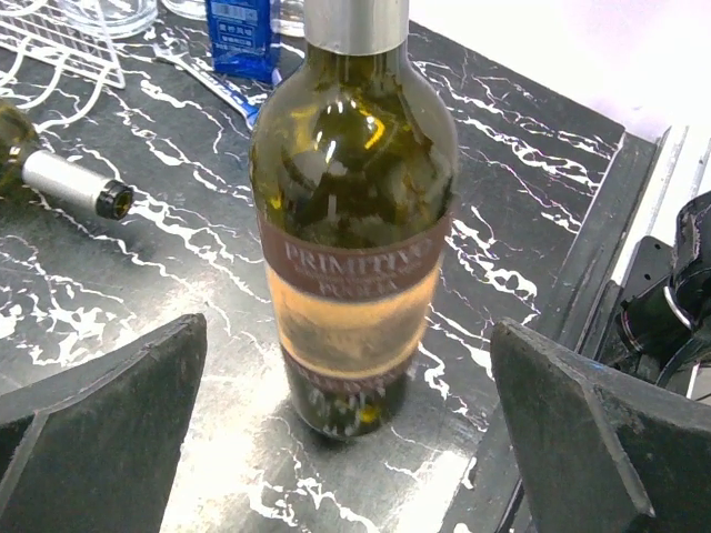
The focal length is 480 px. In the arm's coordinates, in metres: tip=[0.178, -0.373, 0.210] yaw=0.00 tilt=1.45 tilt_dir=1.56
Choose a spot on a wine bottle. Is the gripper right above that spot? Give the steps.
Wine bottle: at (354, 141)
Going straight down, the gripper lands at: (307, 459)
Gap right in the image ~ -0.003 m
Gap up in the image ~ 0.042 m
Image right, in the arm's axes = (cos(yaw), sin(yaw)) = (cos(0.00), sin(0.00)) = (1.000, 0.000)
Image up, in the arm's axes = (-sin(yaw), cos(yaw)) = (0.000, 1.000)
Move = gap right * image right + gap up * image up = -0.003 * (1.000, 0.000) + 0.042 * (0.000, 1.000) = (-0.003, 0.042) m
New position = tip + move = (0.178, -0.373) + (-0.003, 0.042) = (0.175, -0.331) m
Distance to move = sqrt((-0.003)**2 + 0.042**2) = 0.042 m
Lined up (within 0.02 m)? 0.042 >= 0.02, so no
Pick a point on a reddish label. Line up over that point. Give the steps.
Reddish label: at (341, 274)
Going straight down, the gripper lands at: (307, 459)
Gap right in the image ~ -0.002 m
Gap up in the image ~ 0.021 m
Image right, in the arm's axes = (cos(yaw), sin(yaw)) = (cos(0.00), sin(0.00)) = (1.000, 0.000)
Image up, in the arm's axes = (-sin(yaw), cos(yaw)) = (0.000, 1.000)
Move = gap right * image right + gap up * image up = -0.002 * (1.000, 0.000) + 0.021 * (0.000, 1.000) = (-0.002, 0.021) m
New position = tip + move = (0.178, -0.373) + (-0.002, 0.021) = (0.176, -0.352) m
Distance to move = sqrt((-0.002)**2 + 0.021**2) = 0.021 m
Already lined up (within 0.02 m)? 0.021 >= 0.02, so no
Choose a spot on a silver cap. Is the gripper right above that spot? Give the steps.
Silver cap: at (351, 27)
Going straight down, the gripper lands at: (307, 459)
Gap right in the image ~ -0.008 m (measured parallel to the ground, though from here the point appears right of the landing spot)
Gap up in the image ~ 0.055 m
Image right, in the arm's axes = (cos(yaw), sin(yaw)) = (cos(0.00), sin(0.00)) = (1.000, 0.000)
Image up, in the arm's axes = (-sin(yaw), cos(yaw)) = (0.000, 1.000)
Move = gap right * image right + gap up * image up = -0.008 * (1.000, 0.000) + 0.055 * (0.000, 1.000) = (-0.008, 0.055) m
New position = tip + move = (0.178, -0.373) + (-0.008, 0.055) = (0.170, -0.318) m
Distance to move = sqrt((-0.008)**2 + 0.055**2) = 0.056 m
Lined up (within 0.02 m)? 0.056 >= 0.02, so no
